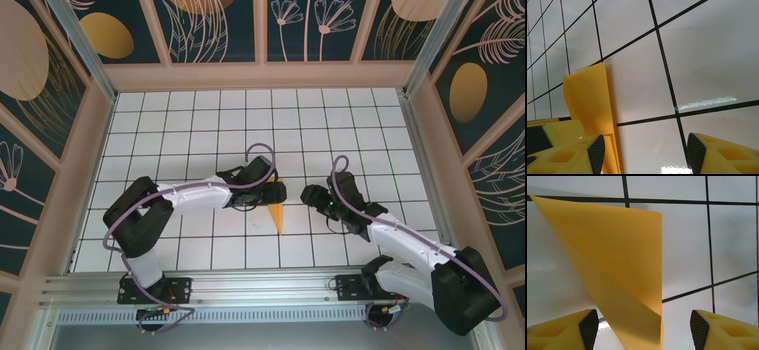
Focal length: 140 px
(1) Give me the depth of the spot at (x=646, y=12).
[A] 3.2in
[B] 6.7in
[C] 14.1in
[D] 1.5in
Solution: [B] 6.7in
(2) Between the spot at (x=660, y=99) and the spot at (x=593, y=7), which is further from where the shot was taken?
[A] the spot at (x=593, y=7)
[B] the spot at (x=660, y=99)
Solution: [A] the spot at (x=593, y=7)
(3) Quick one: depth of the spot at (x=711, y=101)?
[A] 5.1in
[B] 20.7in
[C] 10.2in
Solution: [A] 5.1in
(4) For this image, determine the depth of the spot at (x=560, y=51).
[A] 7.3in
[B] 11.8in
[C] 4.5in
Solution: [B] 11.8in
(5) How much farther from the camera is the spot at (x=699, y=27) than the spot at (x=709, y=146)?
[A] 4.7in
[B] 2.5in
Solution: [B] 2.5in
